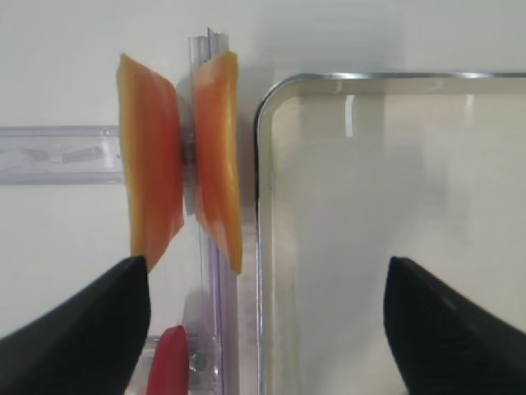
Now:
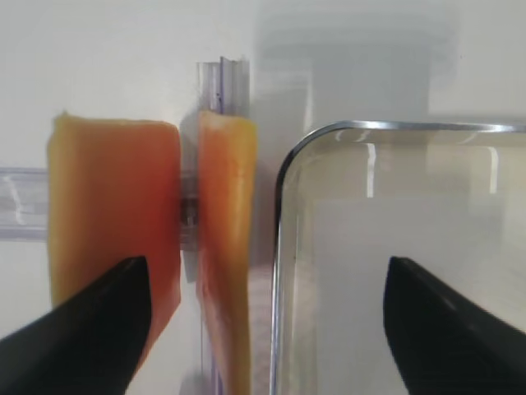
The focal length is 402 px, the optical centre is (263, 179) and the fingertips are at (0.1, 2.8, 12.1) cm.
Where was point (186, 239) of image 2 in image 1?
[186, 176]
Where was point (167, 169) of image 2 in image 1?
[171, 118]
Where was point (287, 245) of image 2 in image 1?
[265, 175]
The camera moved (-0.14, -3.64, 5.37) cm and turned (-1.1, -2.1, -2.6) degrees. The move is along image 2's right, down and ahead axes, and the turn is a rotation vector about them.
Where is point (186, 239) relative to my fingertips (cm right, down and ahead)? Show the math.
Same point in image 1: (186, 176)
Lens distortion: small
With the camera's turn undone = (186, 176) rotated by (1.1, 2.1, 2.6) degrees = (202, 165)
Shift in y = 165 − 239 = -74 px
Pixels from centre = 165 − 179 = -14 px
Depth = (focal length × move down − pixels from centre × move ahead) ÷ shift = (402 × (-3.64) − (-14) × 5.37) ÷ (-74) = (-1463.28 − (-75.18)) ÷ (-74) = -1388.1 ÷ (-74) = 18.8 cm
Right of the camera = (x − centre x) × depth ÷ focal length = (186 − 263) × 18.8 ÷ 402 = -3.6 cm
Down from the camera = (y − centre y) × depth ÷ focal length = (239 − 179) × 18.8 ÷ 402 = 2.8 cm
From the fingertips = (right, down, depth) − fingertips = (-3.6, 2.8, 18.8) − (0.1, 2.8, 12.1) = (-3.7, 0.0, 6.7) cm
Between the fingers? no
